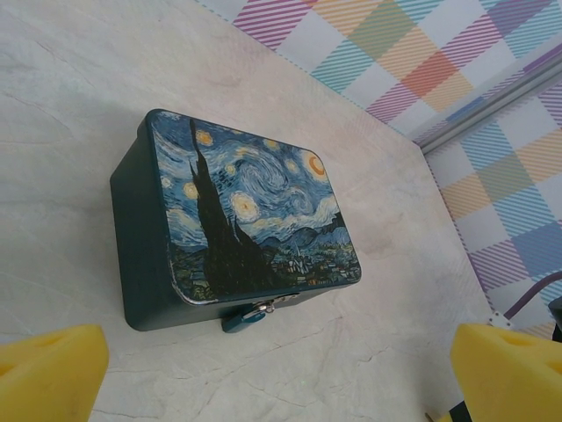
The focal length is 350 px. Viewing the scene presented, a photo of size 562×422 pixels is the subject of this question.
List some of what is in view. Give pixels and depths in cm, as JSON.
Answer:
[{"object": "padlock", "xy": [246, 316], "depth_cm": 24.9}]

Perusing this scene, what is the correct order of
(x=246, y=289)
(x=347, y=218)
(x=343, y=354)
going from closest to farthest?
(x=246, y=289) < (x=343, y=354) < (x=347, y=218)

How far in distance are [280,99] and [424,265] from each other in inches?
13.75

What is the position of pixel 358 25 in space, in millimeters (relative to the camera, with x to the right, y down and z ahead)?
(138, -311, 571)

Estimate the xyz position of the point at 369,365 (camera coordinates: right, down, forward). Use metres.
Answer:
(0.097, 0.160, 0.358)

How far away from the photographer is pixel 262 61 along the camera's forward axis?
51.4 centimetres

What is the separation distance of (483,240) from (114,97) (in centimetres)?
79.2

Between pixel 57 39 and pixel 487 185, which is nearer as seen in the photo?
pixel 57 39

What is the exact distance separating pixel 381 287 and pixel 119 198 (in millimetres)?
337

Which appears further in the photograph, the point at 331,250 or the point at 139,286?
the point at 331,250

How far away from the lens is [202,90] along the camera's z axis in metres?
0.385

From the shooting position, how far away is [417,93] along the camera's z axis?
2.429 feet

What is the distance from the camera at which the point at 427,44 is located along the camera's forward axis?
630 millimetres

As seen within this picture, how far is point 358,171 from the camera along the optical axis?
1.833 ft

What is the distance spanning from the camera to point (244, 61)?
47.7 centimetres

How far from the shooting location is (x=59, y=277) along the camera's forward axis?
208 millimetres

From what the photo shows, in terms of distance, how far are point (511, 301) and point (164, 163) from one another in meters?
0.782

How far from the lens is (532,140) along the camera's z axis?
0.741 metres
